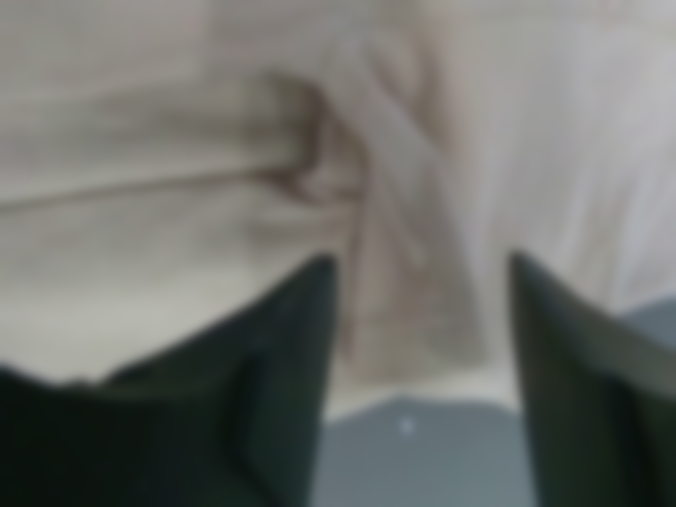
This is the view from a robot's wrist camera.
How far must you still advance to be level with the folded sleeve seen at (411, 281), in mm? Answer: Looks like 8 mm.
